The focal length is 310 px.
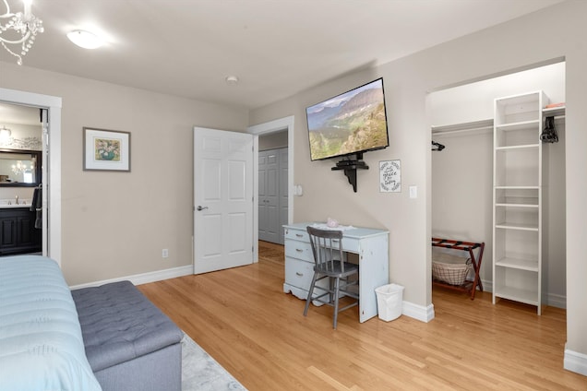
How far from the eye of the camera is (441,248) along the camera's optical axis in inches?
156

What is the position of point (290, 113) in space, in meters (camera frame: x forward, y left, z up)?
(4.36, 0.04, 1.13)

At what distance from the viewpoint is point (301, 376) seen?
203 centimetres

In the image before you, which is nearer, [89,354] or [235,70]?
[89,354]

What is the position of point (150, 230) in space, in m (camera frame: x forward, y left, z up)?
(4.17, 1.89, -0.46)

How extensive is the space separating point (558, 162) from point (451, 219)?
47.5 inches

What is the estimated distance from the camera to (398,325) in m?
2.81

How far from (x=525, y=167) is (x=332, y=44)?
2400 mm

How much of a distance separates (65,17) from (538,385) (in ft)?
13.4

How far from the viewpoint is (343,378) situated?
201 cm

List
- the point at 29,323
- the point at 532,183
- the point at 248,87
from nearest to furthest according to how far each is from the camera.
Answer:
the point at 29,323, the point at 532,183, the point at 248,87

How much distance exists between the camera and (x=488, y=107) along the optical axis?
3.50 metres

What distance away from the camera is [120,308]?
6.51ft

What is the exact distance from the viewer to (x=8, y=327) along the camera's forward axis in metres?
1.24

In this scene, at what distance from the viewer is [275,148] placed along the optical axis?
694 centimetres

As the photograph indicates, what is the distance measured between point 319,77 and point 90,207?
10.1 ft

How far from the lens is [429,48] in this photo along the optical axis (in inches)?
112

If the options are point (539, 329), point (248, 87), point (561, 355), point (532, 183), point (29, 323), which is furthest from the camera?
point (248, 87)

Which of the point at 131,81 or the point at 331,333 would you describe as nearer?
the point at 331,333

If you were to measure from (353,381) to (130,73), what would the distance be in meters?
3.67

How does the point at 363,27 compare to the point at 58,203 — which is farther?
the point at 58,203

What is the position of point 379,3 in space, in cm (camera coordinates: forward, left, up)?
(216, -59, 132)

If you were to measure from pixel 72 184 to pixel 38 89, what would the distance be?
1.05m
